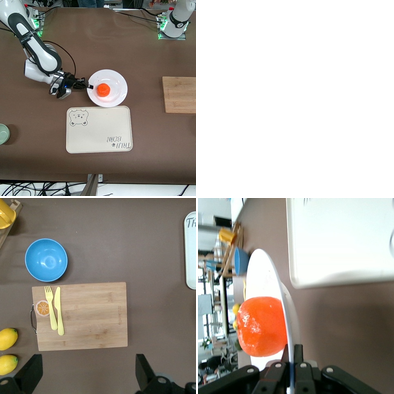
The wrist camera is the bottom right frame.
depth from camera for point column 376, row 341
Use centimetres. 20.9
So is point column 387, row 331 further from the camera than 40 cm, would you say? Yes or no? No.
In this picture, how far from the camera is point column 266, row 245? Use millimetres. 558
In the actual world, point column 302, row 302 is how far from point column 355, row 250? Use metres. 0.181
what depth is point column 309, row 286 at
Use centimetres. 34.2
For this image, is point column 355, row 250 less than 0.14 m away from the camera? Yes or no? No.
